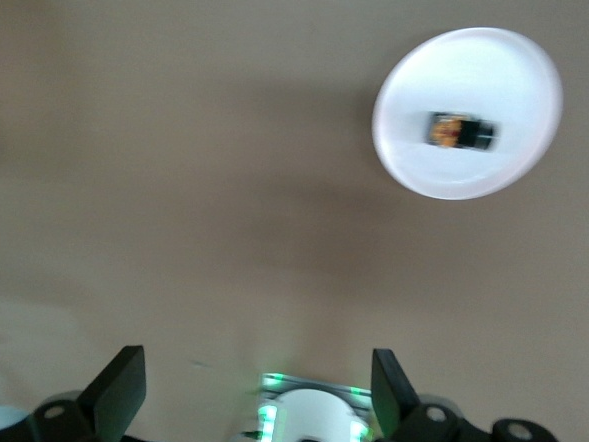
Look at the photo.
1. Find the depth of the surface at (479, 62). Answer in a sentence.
From the lens, the surface at (479, 62) is about 404mm away.
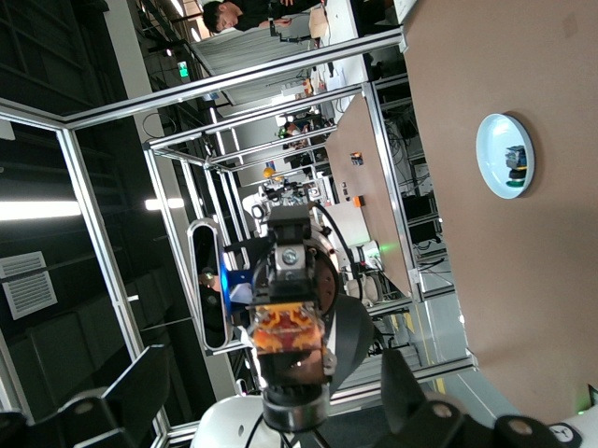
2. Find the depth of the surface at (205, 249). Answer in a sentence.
From the lens, the surface at (205, 249) is about 338mm away.
